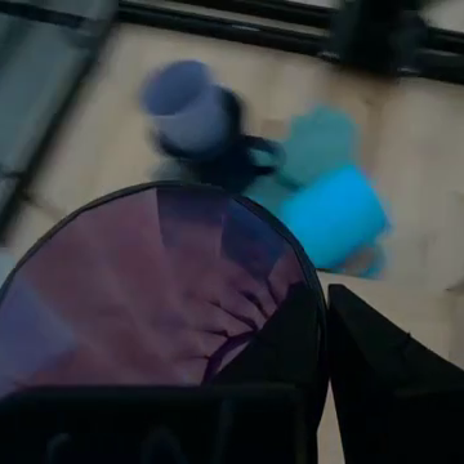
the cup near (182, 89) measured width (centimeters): 7.1
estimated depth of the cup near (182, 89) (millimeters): 413
